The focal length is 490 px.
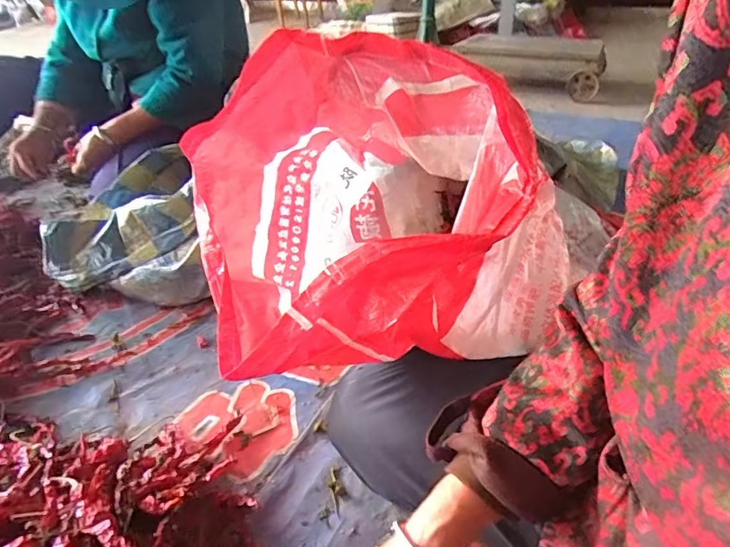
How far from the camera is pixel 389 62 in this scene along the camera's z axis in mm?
504

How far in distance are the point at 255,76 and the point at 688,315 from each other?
468 mm

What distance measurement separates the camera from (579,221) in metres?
0.852

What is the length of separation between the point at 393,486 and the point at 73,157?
3.118ft

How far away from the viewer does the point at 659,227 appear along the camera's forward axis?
219mm

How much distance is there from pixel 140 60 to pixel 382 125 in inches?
30.04

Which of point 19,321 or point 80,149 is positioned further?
point 80,149

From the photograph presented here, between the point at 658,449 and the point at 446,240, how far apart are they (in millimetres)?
255

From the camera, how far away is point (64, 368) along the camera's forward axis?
70.4 centimetres

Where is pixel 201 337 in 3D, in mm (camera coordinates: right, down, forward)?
(-239, 94, 745)

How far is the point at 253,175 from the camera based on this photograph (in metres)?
0.592

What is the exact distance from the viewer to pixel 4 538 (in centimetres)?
42.7

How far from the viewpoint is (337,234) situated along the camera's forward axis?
2.286 feet

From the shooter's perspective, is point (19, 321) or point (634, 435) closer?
point (634, 435)

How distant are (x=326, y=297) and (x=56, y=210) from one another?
3.280 feet

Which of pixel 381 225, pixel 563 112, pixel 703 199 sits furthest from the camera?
pixel 563 112

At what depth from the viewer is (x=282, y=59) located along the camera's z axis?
0.521 metres

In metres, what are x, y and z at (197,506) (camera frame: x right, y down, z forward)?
(-0.169, 0.236, 0.514)

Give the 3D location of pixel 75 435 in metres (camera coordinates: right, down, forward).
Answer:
(-0.343, 0.192, 0.611)

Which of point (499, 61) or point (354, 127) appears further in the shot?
point (499, 61)

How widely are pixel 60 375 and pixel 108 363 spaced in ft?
0.189

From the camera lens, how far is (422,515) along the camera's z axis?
348 millimetres

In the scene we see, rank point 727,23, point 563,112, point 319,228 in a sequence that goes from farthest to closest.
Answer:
point 563,112, point 319,228, point 727,23
